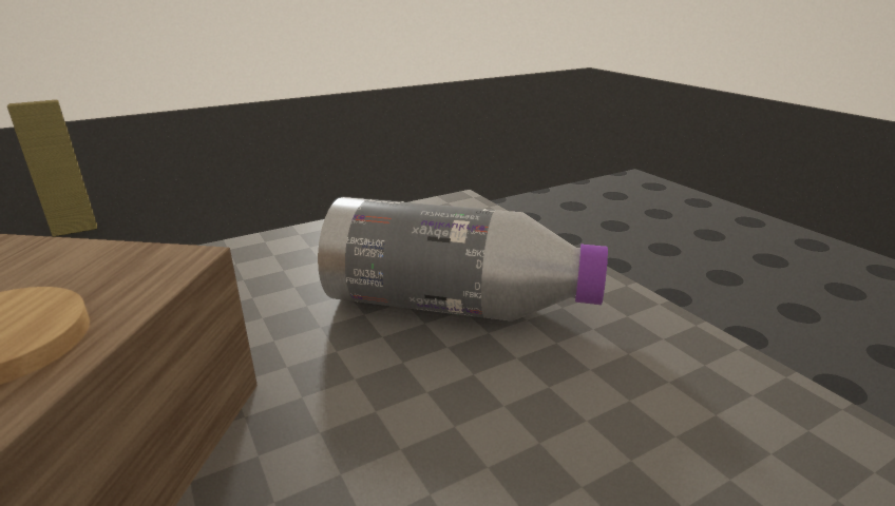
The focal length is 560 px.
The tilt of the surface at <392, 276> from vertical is 4°.
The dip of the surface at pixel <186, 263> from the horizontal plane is 0°.
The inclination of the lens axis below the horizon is 26°.
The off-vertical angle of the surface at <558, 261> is 37°.
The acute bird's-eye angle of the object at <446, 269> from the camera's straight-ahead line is 76°.
